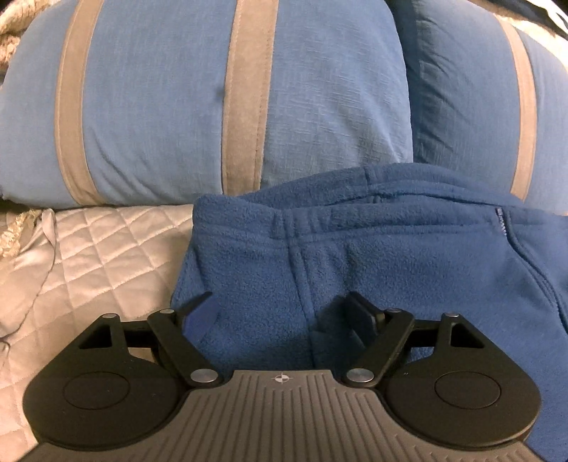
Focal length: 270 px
Between point x=212, y=192 and point x=206, y=269, the lens is nearest to point x=206, y=269.
Between point x=182, y=71 and point x=257, y=299, the lens is nearest to point x=257, y=299.
The estimated depth of point x=163, y=177 from the camera is 23.7 cm.
Point x=349, y=23 and point x=182, y=71 are 17.5 cm apart.
